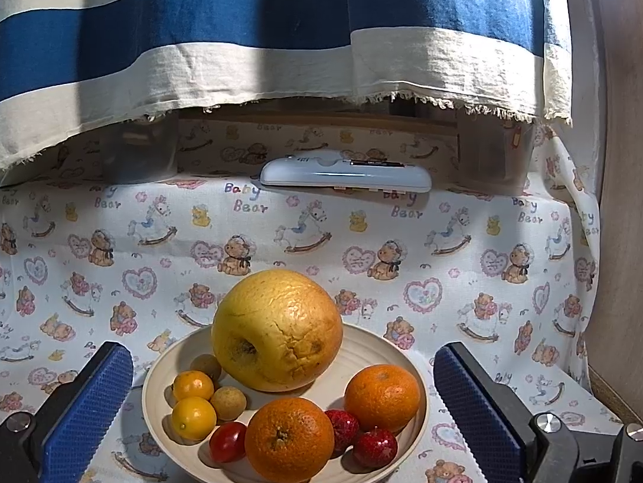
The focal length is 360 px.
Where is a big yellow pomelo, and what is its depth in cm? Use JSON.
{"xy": [277, 330], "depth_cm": 21.8}
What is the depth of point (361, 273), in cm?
31.5
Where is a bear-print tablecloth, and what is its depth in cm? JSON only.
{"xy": [48, 266], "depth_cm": 32.3}
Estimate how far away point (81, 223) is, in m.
0.30
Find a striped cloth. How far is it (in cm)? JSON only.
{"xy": [166, 18], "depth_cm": 20.7}
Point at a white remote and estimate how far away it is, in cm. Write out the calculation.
Location: (346, 177)
Opposite edges: (262, 166), (429, 174)
Span in the image = √((429 - 262)² + (174 - 166)²) = 167 px
Physical span ≈ 13.8 cm
Depth = focal length × physical span / span in the image = 360 × 13.8 / 167 = 29.7 cm
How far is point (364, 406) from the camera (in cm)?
20.0
